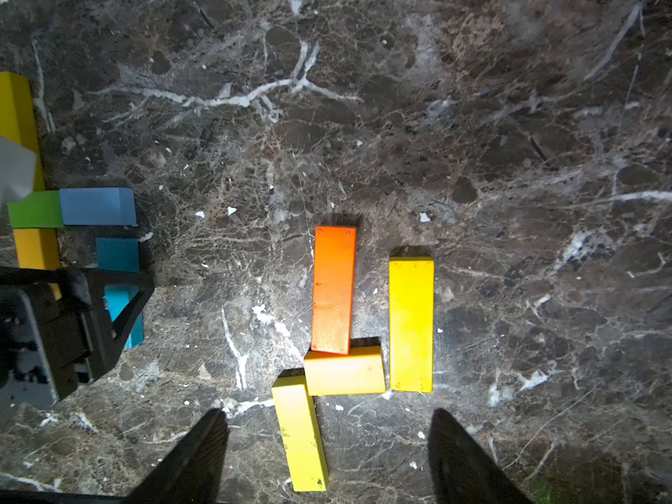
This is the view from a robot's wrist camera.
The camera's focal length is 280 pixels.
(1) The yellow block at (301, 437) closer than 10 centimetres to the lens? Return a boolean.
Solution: false
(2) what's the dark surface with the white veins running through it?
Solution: it looks like a marble or marble-patterned surface.
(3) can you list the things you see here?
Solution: there are several colored blocks, a black mechanical gripper on the left, two dark gripper fingertips at the bottom, and a dark marbled surface.
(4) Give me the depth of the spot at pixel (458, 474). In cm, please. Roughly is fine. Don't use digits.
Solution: seven centimetres
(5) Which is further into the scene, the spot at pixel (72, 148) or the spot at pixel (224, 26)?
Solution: the spot at pixel (72, 148)
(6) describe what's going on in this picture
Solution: colorful rectangular blocks are laid out on a dark marbled surface, with a black gripper reaching in from the left and two blurry dark fingertips at the bottom edge.
